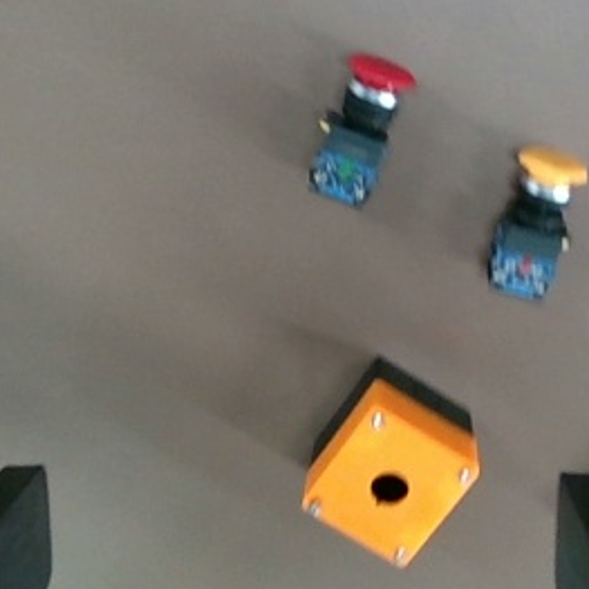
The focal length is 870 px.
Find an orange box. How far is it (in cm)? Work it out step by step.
Pixel: (393, 462)
Endpoints: (346, 536), (440, 395)
Span in the image = √((440 - 346)² + (536 - 395)²) = 169 px
Real span ≈ 9.6 cm
Distance = focal length × real span / span in the image = 870 × 9.6 / 169 = 49.4 cm
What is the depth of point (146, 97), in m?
0.49
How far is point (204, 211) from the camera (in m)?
0.51
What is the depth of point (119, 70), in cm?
49.0
